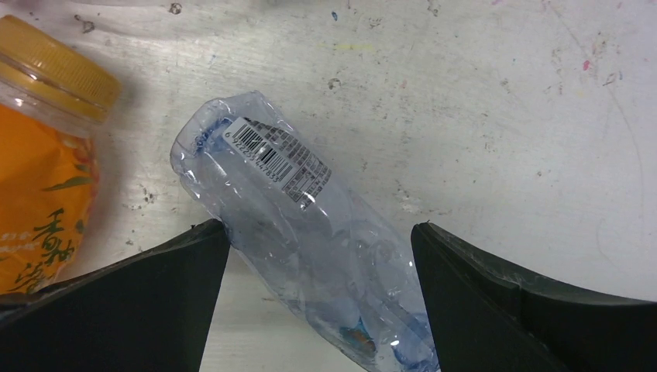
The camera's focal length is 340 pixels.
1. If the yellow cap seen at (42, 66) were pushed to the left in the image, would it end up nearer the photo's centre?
no
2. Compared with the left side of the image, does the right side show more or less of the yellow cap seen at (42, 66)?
less
